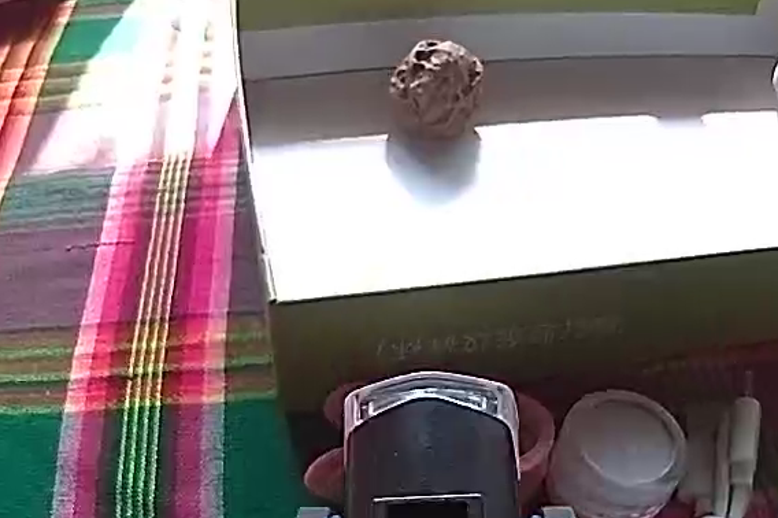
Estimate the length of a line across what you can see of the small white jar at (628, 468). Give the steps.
Physical size ≈ 2.7 cm
Edges: (556, 443), (677, 486)
Size in pixels = √((677 − 556)² + (486 − 443)²) = 128 px
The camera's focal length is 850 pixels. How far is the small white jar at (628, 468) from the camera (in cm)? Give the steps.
Distance = focal length × physical size ÷ size in pixels = 850 × 2.7 ÷ 128 = 17.9 cm
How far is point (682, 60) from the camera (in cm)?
30.9
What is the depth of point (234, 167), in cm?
24.9
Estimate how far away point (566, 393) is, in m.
0.196
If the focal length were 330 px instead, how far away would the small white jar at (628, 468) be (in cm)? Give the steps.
Distance = focal length × physical size ÷ size in pixels = 330 × 2.7 ÷ 128 = 7.0 cm
